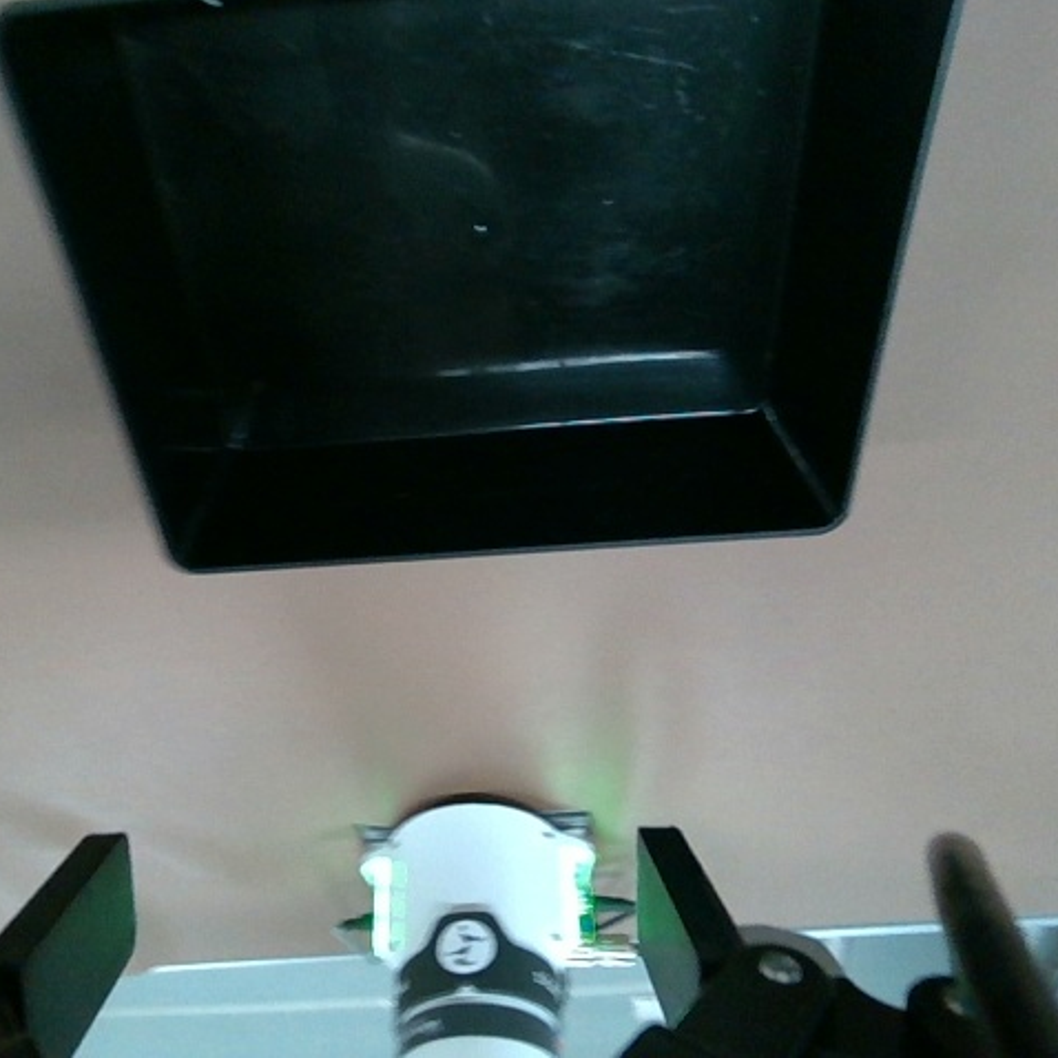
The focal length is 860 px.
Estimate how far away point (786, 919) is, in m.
0.764
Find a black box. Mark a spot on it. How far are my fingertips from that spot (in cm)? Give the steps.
Where the fingertips would meet: pixel (385, 842), depth: about 16.4 cm
Black box: pixel (481, 494), depth: about 43.8 cm
Ahead = object depth - fingertip depth = 43.8 - 16.4 = 27.4 cm
Right of the fingertips: about 3.1 cm
Down from the fingertips: about -7.8 cm
Total distance = sqrt(ahead^2 + right^2 + down^2) = sqrt(27.4^2 + 3.1^2 + (-7.8)^2) = 28.7 cm
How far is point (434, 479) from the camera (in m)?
0.454
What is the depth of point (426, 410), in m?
0.477
